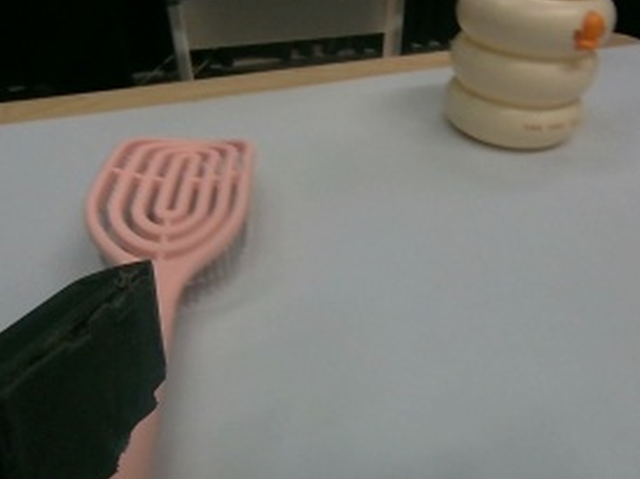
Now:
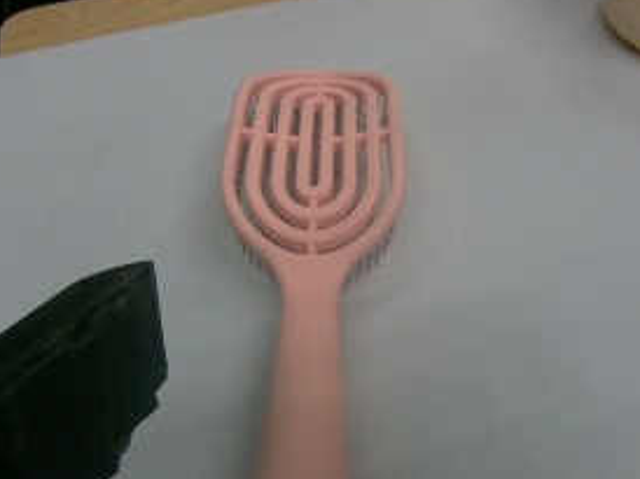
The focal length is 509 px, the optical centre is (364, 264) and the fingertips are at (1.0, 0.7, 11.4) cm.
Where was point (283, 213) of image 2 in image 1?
[139, 230]
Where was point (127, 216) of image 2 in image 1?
[4, 252]
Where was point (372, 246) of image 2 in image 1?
[216, 253]
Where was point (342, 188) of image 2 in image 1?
[194, 211]
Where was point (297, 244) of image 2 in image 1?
[148, 252]
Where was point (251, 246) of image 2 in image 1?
[105, 255]
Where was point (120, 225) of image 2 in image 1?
out of view
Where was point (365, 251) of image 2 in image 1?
[209, 256]
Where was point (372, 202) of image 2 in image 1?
[218, 219]
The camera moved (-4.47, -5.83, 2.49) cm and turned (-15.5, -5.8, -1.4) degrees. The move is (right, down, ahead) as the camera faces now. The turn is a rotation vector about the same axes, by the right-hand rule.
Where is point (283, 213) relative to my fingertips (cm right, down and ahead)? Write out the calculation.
In image 1: (139, 230)
Lens distortion: small
Without the rotation = (139, 230) rotated by (15.5, 5.8, 1.4) degrees = (190, 85)
Parallax in y = 85 − 213 = -128 px
Pixels from centre = 85 − 264 = -179 px
Depth = (focal length × move down − pixels from centre × move ahead) ÷ parallax = (509 × (-5.83) − (-179) × 2.49) ÷ (-128) = (-2967.47 − (-445.71)) ÷ (-128) = -2521.76 ÷ (-128) = 19.7 cm
Right of the camera = (x − centre x) × depth ÷ focal length = (283 − 364) × 19.7 ÷ 509 = -3.1 cm
Down from the camera = (y − centre y) × depth ÷ focal length = (213 − 264) × 19.7 ÷ 509 = -2.0 cm
Offset = (right, down, depth) − fingertips = (-3.1, -2.0, 19.7) − (1.0, 0.7, 11.4) = (-4.1, -2.7, 8.3) cm
Between the fingers? no
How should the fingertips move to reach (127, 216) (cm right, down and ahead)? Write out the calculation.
In image 1: (4, 252)
Lens distortion: small
Without the rotation = (4, 252) rotated by (15.5, 5.8, 1.4) degrees = (65, 107)
Parallax in y = 107 − 216 = -109 px
Pixels from centre = 107 − 264 = -157 px
Depth = (focal length × move down − pixels from centre × move ahead) ÷ parallax = (509 × (-5.83) − (-157) × 2.49) ÷ (-109) = (-2967.47 − (-390.93)) ÷ (-109) = -2576.54 ÷ (-109) = 23.6 cm
Right of the camera = (x − centre x) × depth ÷ focal length = (127 − 364) × 23.6 ÷ 509 = -11.0 cm
Down from the camera = (y − centre y) × depth ÷ focal length = (216 − 264) × 23.6 ÷ 509 = -2.2 cm
Offset = (right, down, depth) − fingertips = (-11.0, -2.2, 23.6) − (1.0, 0.7, 11.4) = (-12.0, -2.9, 12.2) cm
Between the fingers? no
